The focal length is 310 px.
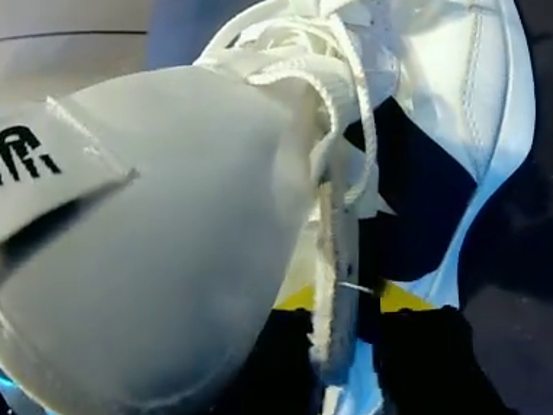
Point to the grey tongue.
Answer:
[132, 245]

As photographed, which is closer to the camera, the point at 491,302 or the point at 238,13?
the point at 491,302

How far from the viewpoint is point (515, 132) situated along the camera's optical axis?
3.34 inches

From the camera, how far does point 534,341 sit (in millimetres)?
99

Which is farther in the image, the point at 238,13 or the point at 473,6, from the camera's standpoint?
the point at 238,13

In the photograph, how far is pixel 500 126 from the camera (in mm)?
84

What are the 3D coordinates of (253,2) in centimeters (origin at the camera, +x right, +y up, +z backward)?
(-3.2, 18.3, -23.4)

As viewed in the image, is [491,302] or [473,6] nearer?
[473,6]

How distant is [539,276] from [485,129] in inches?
2.93

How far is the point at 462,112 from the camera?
0.278 ft

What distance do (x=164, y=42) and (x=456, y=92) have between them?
57.9cm

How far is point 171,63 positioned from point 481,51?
0.51 meters

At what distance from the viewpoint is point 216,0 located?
0.973 feet

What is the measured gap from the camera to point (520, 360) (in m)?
0.11

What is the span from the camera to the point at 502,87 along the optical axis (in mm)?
79

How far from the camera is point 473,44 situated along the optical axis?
76 mm

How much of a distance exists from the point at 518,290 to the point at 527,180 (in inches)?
2.10

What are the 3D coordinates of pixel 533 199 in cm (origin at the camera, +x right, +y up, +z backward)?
(10.4, 0.0, -9.3)
